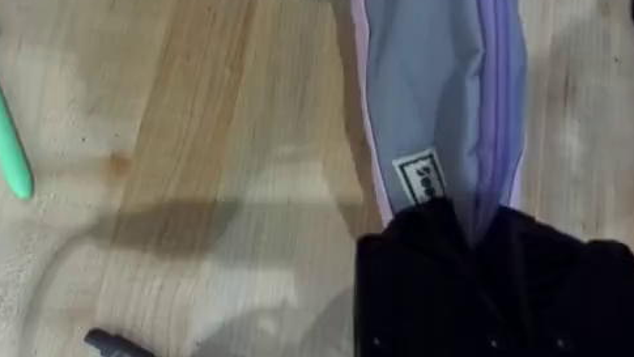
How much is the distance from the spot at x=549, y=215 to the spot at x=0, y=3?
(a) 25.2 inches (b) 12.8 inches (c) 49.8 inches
(b)

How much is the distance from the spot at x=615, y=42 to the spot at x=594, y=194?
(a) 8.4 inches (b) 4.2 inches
(b)

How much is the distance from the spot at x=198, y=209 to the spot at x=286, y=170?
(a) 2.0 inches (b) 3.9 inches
(a)

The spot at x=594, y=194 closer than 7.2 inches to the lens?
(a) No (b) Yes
(a)

